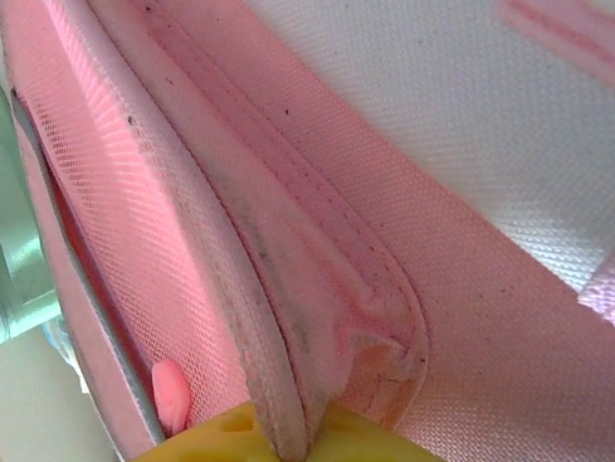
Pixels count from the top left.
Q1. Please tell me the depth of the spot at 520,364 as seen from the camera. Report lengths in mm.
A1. 98

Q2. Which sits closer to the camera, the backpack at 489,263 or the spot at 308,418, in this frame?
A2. spot at 308,418

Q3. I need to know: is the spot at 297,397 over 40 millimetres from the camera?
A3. yes

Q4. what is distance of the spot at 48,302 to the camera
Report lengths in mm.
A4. 458

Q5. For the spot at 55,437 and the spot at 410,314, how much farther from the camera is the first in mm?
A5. 544

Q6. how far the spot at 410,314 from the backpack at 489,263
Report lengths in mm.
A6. 19

